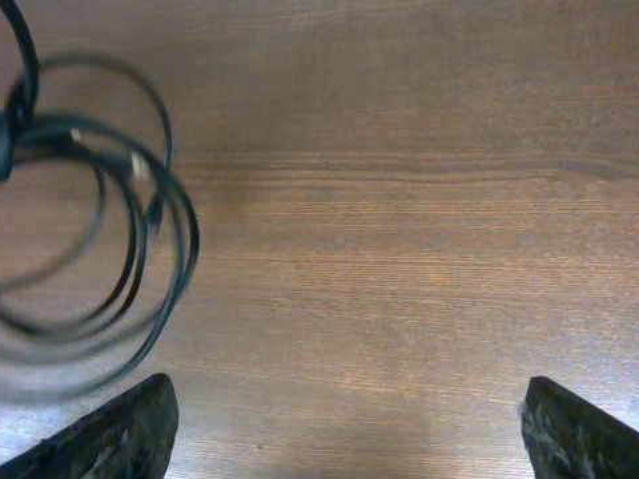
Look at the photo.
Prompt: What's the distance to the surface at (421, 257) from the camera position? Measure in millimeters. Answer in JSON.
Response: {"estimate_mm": 367}

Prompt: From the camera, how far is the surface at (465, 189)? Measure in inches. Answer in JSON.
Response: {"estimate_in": 14.4}

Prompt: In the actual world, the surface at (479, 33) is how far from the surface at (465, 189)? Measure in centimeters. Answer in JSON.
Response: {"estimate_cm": 14.9}

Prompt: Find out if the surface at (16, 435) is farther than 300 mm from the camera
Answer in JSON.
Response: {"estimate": true}

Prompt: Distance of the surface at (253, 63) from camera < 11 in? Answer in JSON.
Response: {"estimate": false}

